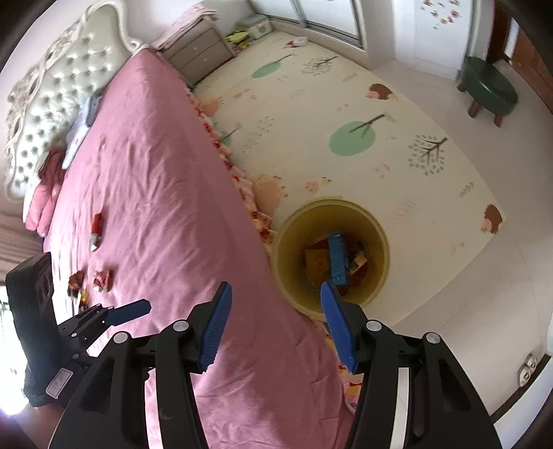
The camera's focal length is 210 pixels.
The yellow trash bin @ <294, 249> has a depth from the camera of 626 mm.
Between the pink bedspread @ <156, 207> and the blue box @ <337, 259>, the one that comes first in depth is the pink bedspread.
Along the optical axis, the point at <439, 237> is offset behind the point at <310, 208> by 82 mm.
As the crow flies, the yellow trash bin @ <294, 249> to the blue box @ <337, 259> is 148 mm.
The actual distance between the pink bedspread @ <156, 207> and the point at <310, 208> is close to 350 mm.
